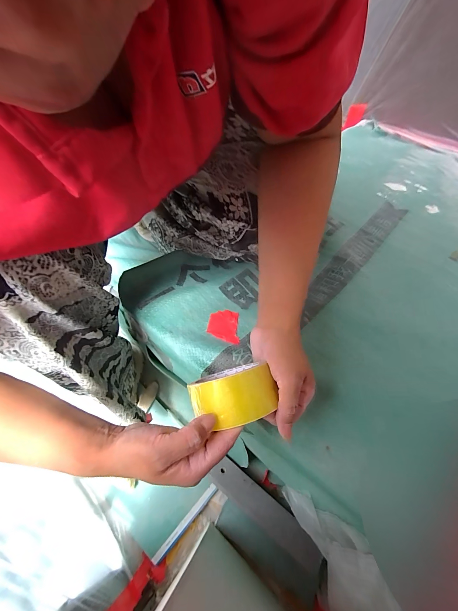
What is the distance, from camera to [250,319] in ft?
1.369

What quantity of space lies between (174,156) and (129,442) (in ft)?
0.825

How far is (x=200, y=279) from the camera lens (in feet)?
1.543

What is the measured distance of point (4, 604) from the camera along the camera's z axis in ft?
0.873

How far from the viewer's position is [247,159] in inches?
13.97

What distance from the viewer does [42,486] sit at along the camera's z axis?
395 mm

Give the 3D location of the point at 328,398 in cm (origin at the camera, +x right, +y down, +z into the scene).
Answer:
(13.2, 12.5, 33.9)

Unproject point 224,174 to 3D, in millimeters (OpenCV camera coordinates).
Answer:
(-6, -169, 360)

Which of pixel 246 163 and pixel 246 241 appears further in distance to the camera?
pixel 246 241

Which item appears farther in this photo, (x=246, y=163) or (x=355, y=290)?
(x=355, y=290)

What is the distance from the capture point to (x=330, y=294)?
0.427 metres

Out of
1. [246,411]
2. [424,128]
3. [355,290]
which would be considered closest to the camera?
[246,411]

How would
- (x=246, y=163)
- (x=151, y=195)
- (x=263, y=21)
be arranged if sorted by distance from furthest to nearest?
(x=246, y=163) → (x=151, y=195) → (x=263, y=21)

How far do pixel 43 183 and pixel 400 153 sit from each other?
2.860ft

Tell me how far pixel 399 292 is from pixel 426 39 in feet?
2.224

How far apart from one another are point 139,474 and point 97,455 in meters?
0.046

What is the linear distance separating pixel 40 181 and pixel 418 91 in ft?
3.164

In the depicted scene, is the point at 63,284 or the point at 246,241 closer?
the point at 63,284

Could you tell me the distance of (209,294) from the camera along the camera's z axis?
44.3 centimetres

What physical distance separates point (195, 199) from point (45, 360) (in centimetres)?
29.4

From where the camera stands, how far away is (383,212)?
591 millimetres

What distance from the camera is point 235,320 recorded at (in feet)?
1.352

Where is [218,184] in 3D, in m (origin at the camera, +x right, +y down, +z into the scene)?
(-0.015, -0.158, 0.365)
